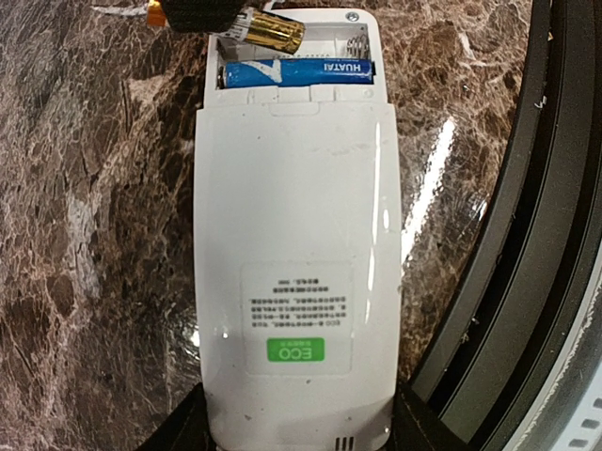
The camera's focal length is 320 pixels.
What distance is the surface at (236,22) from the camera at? I'd say 75 mm.
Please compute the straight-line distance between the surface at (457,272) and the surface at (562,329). approx 57 mm
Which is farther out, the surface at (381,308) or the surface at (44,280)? The surface at (44,280) lies farther out.
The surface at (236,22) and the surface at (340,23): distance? The distance is about 31 mm.
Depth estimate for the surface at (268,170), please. That's 80 mm.
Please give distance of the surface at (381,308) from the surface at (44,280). 126 mm
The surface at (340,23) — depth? Estimated at 83 mm.
